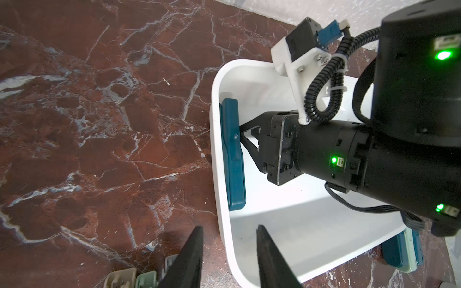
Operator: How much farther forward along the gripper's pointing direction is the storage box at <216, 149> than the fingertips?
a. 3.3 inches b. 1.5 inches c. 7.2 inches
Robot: a
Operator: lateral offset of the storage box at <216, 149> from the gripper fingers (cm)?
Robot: Left by 1.3 centimeters
